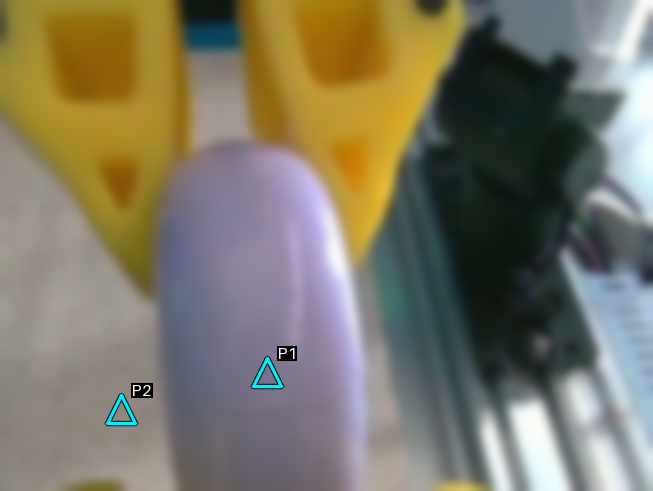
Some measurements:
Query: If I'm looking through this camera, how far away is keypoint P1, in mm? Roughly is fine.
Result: 61 millimeters
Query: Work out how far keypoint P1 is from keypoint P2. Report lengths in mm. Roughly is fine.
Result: 351 millimeters
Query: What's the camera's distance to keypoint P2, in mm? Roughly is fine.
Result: 385 millimeters
